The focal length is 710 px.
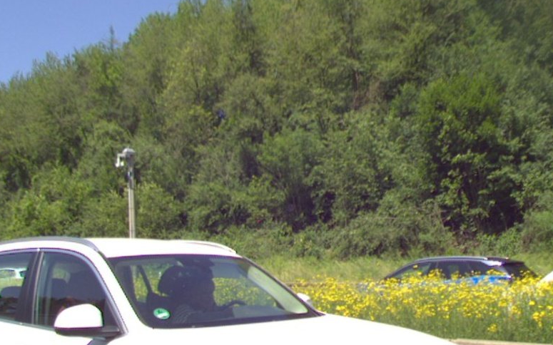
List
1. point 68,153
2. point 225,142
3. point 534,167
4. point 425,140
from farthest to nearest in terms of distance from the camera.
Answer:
point 68,153 → point 225,142 → point 425,140 → point 534,167

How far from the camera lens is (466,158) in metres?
35.2

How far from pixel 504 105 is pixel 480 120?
5.14 feet

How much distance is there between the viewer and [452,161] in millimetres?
35381

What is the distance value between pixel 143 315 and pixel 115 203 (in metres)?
45.9

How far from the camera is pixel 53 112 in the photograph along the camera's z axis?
75.7 m

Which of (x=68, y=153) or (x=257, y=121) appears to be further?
(x=68, y=153)

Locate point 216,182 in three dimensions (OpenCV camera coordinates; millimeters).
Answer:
(-4219, 693, 49879)

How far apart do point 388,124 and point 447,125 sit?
19.4 feet

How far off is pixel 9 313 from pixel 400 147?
1445 inches

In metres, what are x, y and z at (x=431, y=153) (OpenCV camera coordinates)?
(7.94, -0.90, 37.11)

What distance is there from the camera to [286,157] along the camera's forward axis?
44.4 metres

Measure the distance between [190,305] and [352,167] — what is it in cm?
3571

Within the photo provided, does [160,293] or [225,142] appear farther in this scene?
[225,142]

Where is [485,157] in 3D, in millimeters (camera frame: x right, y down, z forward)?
(10189, -650, 35258)

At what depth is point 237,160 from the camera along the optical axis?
50998 millimetres

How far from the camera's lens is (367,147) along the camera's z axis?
4126 cm

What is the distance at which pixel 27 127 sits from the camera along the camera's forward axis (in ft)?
258

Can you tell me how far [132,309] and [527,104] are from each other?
3270 centimetres

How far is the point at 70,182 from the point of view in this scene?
61996 millimetres

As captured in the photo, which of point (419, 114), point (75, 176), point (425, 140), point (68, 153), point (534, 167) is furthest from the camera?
point (68, 153)

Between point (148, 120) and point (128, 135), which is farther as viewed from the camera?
point (148, 120)

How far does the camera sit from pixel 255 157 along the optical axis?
5192 centimetres
